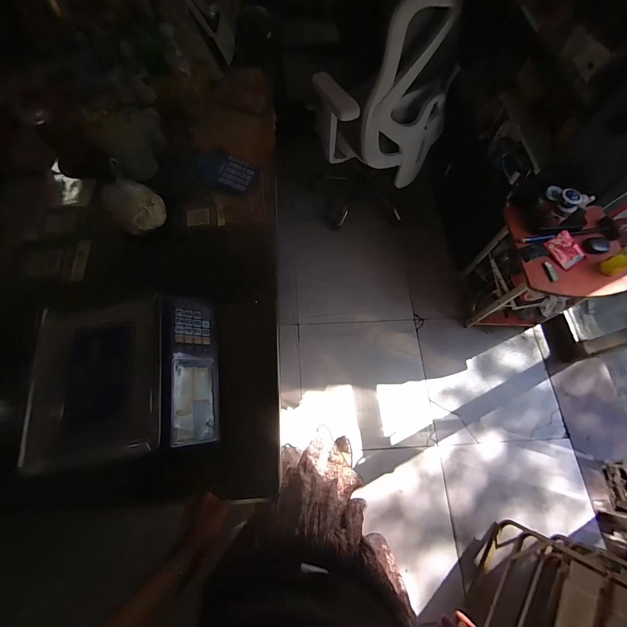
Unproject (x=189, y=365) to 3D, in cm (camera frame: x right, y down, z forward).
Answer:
(-26.1, 10.9, 64.0)

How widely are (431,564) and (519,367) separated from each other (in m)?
0.93

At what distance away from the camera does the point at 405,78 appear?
3.348 ft

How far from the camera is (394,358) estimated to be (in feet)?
4.84

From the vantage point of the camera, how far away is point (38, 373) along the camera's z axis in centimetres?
57.5

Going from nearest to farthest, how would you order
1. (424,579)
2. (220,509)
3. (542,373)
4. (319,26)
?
(220,509) → (424,579) → (542,373) → (319,26)

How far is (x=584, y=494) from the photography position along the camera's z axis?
126.7 centimetres

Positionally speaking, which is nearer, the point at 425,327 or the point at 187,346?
the point at 187,346

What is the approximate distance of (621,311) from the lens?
155.9cm

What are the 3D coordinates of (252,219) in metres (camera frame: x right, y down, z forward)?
(-0.180, -0.274, 0.887)

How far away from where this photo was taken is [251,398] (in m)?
0.81

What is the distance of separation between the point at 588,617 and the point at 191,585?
3.624 ft

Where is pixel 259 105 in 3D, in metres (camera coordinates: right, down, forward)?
(-0.194, -0.753, 1.099)

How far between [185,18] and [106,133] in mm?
411

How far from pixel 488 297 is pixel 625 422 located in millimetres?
857

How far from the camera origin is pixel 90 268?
82.3 centimetres

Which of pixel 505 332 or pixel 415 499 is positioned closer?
pixel 415 499

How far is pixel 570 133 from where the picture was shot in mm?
979

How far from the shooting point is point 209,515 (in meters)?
0.56

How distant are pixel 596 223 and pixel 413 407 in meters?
1.02

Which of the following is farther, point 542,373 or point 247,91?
point 542,373

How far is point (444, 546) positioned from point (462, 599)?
0.509ft

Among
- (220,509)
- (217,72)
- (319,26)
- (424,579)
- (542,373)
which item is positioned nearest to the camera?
(220,509)
